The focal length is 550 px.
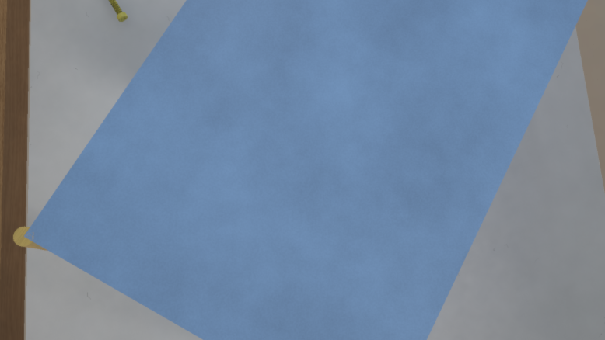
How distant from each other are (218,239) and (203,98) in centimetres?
7.3

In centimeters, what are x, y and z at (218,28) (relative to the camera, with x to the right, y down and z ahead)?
(-4.5, -7.5, 29.4)

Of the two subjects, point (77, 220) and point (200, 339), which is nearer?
point (77, 220)

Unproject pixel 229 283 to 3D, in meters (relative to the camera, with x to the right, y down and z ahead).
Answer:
(-0.036, 0.056, 0.269)

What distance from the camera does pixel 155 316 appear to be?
0.468 metres

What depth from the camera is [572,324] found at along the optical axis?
1.719ft

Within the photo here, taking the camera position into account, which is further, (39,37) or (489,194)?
(39,37)

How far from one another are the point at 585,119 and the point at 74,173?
50.1cm

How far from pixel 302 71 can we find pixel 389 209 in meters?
0.086

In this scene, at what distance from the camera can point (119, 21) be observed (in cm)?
50.9

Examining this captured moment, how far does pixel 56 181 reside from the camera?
18.78 inches

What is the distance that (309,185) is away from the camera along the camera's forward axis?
285 mm

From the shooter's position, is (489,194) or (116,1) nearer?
(489,194)

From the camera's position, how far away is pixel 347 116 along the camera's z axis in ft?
0.969

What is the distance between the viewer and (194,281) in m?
0.267

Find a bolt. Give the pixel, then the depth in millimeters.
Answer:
[113,1], 509 millimeters

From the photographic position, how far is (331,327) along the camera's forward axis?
0.896 feet

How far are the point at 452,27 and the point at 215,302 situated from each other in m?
0.198
